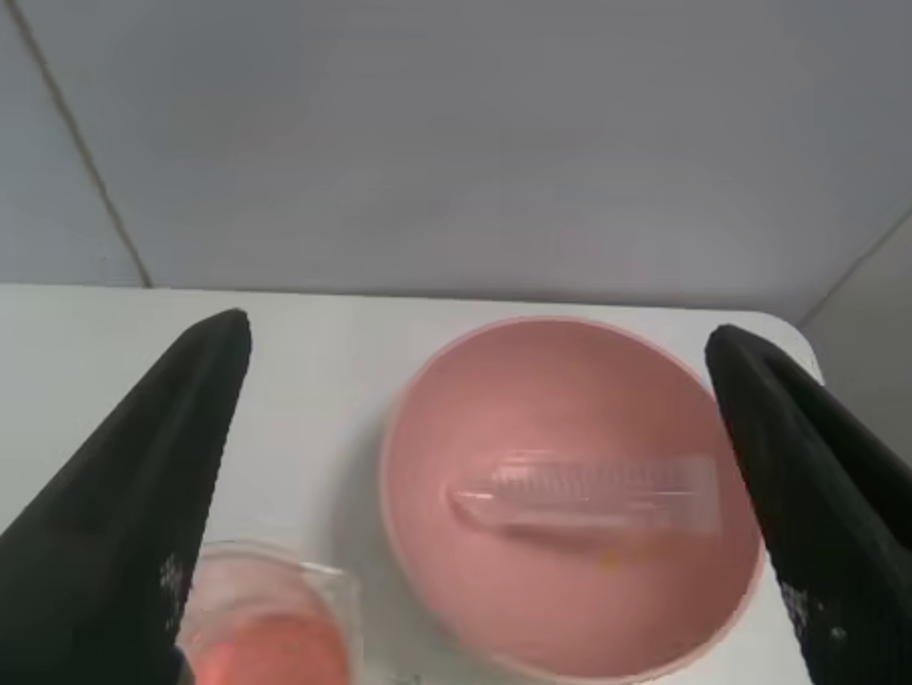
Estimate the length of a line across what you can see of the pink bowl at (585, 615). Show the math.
Actual span ≈ 14.6 cm
Edges: (500, 324), (627, 682)
Apparent span = √((627 - 500)² + (682 - 324)²) = 380 px
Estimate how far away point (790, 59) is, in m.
0.253
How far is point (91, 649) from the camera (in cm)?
6.8
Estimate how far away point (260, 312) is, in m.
0.367
